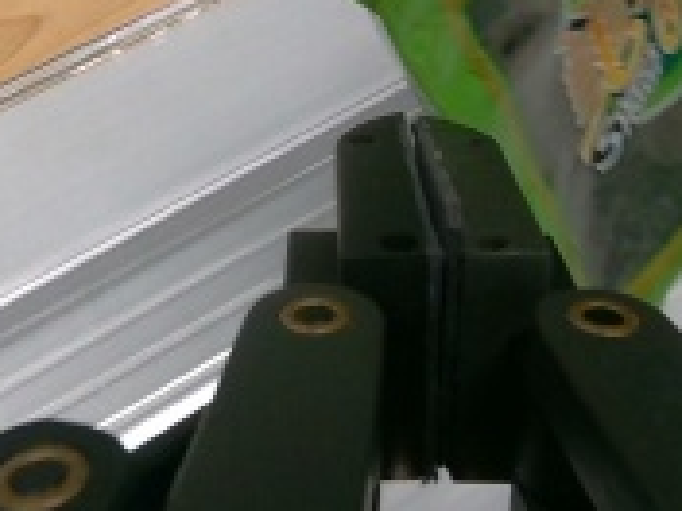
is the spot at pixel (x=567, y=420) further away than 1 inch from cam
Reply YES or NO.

YES

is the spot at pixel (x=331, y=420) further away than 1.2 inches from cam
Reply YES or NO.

YES

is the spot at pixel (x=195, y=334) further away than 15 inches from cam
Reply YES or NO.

NO

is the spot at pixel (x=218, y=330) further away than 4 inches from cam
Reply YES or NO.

YES

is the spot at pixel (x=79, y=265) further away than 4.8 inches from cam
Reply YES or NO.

YES

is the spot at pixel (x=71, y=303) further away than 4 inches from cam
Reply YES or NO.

YES

